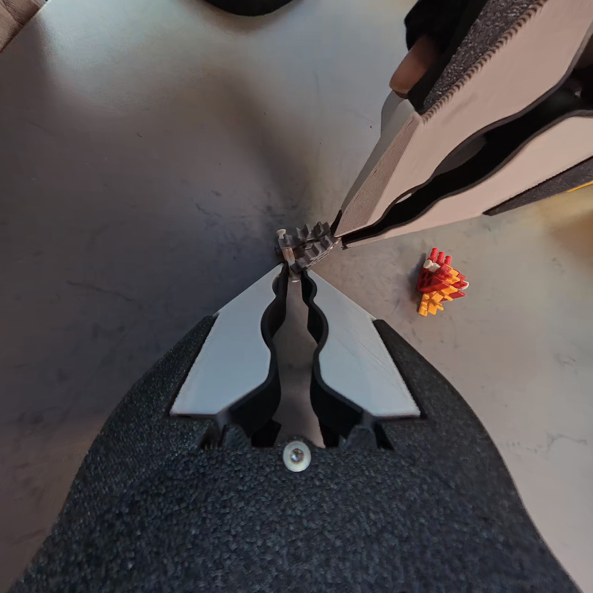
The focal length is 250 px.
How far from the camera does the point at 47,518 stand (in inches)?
4.00

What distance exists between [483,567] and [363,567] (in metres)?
0.019

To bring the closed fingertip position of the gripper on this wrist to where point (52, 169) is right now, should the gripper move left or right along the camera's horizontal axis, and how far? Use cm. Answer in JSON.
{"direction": "left", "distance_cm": 12.9}

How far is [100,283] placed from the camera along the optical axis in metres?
0.126

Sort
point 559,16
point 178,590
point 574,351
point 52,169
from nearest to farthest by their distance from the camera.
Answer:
1. point 178,590
2. point 559,16
3. point 52,169
4. point 574,351

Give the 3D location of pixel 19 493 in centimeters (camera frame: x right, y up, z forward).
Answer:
(-11.3, -8.0, 10.1)

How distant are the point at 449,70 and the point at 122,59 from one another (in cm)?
19.3

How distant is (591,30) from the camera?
0.065 metres

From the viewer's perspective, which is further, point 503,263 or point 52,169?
point 503,263

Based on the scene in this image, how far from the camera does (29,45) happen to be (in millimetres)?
142

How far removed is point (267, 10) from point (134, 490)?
300mm

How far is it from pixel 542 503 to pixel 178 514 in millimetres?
242

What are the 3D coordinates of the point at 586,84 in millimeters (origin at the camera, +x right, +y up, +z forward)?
(100, 73, 86)

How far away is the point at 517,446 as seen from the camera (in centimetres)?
17.0

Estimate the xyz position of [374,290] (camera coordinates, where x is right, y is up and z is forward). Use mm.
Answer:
(52, 4, 168)

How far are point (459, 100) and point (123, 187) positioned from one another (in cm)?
16.0

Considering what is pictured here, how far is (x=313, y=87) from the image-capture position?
0.193 meters

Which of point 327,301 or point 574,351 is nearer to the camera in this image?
point 327,301

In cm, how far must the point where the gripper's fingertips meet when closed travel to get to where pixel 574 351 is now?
24.4

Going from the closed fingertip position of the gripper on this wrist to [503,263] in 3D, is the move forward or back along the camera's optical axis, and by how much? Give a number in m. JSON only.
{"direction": "forward", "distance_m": 0.054}

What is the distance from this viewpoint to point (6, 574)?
95 millimetres

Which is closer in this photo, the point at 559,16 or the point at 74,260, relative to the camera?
the point at 559,16

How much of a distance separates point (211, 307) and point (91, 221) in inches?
3.01

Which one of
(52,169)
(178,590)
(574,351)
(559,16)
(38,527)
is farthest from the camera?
(574,351)

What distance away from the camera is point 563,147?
0.294ft

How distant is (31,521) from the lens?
0.329ft

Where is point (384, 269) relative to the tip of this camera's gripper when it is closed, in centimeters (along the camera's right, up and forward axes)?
(6.2, 0.5, 2.2)
